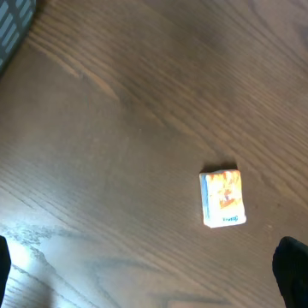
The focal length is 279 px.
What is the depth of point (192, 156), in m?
0.40
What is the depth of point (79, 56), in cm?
37.7
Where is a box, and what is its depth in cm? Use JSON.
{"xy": [221, 199], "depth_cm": 37.8}
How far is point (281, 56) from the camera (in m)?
0.43
